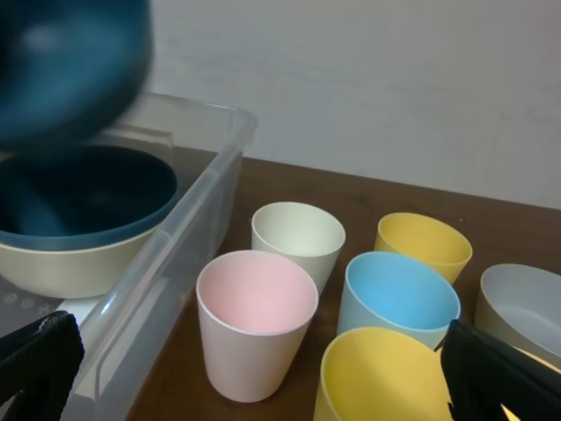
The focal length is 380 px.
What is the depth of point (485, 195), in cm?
60.4
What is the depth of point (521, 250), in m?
0.478
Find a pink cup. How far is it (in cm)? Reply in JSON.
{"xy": [258, 306], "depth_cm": 28.6}
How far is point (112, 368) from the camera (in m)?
0.196
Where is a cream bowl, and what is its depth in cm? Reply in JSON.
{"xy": [61, 275], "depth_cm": 27.3}
